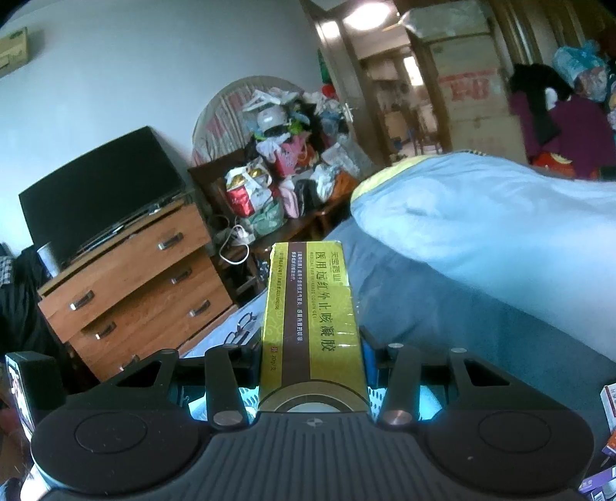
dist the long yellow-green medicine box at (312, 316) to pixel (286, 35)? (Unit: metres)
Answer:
2.7 metres.
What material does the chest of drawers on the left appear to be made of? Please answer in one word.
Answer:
Wood
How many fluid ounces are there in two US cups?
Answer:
There are 16 US fluid ounces in two US cups.
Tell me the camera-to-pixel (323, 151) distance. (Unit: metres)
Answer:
2.0 metres.
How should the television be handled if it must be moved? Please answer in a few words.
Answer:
Upright, without pressing the screen
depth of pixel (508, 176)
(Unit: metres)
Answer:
0.7 metres.
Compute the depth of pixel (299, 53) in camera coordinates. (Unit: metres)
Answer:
2.1 metres.
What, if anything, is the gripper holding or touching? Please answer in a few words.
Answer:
A yellow-green box with Chinese text
